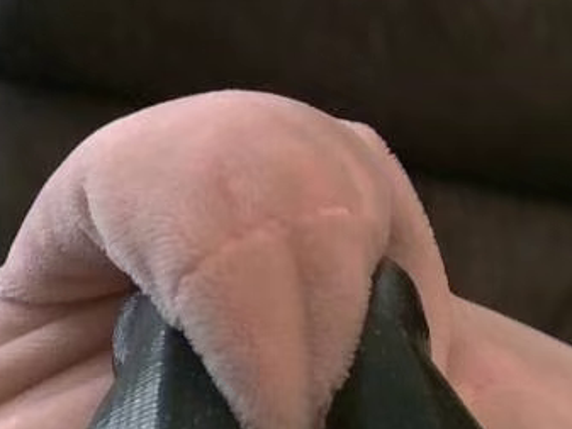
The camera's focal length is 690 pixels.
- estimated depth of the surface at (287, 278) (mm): 65
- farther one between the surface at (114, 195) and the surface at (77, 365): surface at (77, 365)
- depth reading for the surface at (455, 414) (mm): 60
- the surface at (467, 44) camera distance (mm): 564
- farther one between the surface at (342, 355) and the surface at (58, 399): surface at (58, 399)
